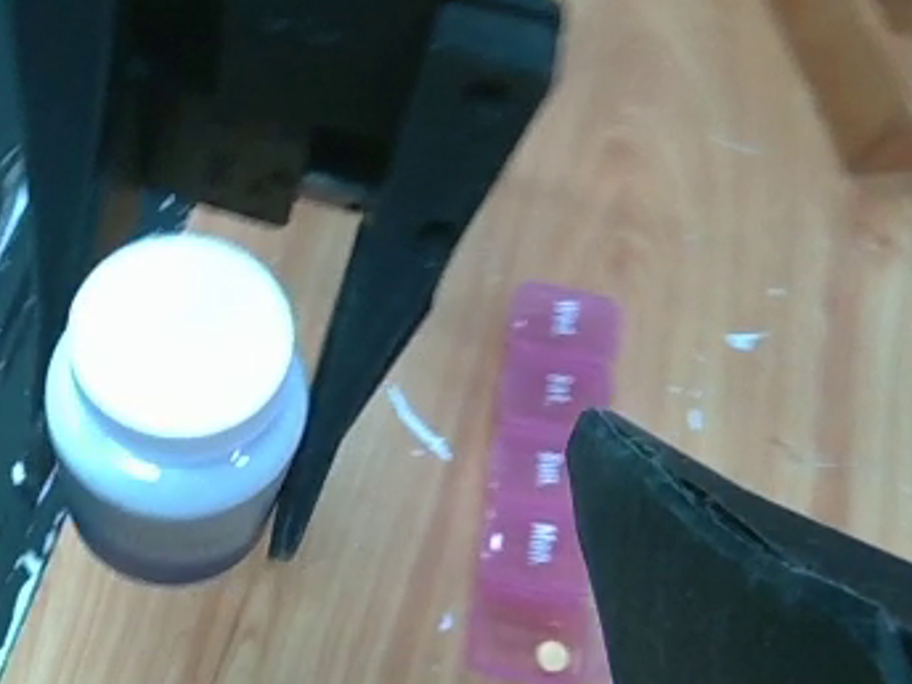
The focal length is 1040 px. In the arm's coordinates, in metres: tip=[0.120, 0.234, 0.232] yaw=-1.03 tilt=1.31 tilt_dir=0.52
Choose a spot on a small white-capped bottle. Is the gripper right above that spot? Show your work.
Small white-capped bottle: at (173, 369)
Going straight down, the gripper lands at: (249, 505)
Offset right in the picture ≈ -0.013 m
Offset up in the picture ≈ 0.017 m
Picture right, in the arm's axes = (cos(yaw), sin(yaw)) = (cos(-1.03), sin(-1.03)) = (0.515, -0.857)
Picture up, in the arm's axes = (-sin(yaw), cos(yaw)) = (0.857, 0.515)
Move = offset right · picture right + offset up · picture up = -0.013 · (0.515, -0.857) + 0.017 · (0.857, 0.515) = (0.008, 0.020) m
Target = tip + move = (0.120, 0.234) + (0.008, 0.020) = (0.128, 0.254) m
Length of the move = √(0.008² + 0.020²) = 0.022 m
Lined up (within 0.02 m)? 0.022 ≥ 0.02, so no
